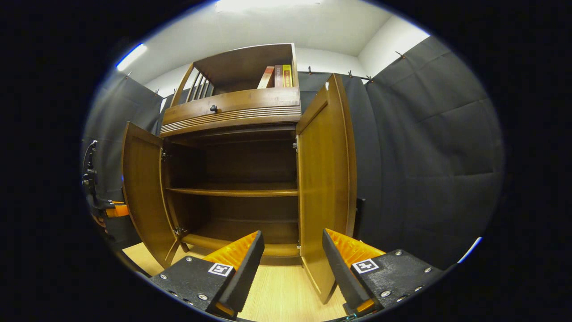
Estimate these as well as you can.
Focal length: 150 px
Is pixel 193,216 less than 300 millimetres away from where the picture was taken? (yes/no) No
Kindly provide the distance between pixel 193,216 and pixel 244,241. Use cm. 72.7
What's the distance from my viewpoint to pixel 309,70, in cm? 109.3
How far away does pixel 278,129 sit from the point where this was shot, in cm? 45.2
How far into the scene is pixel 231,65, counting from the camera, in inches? 25.5
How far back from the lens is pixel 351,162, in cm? 14.5
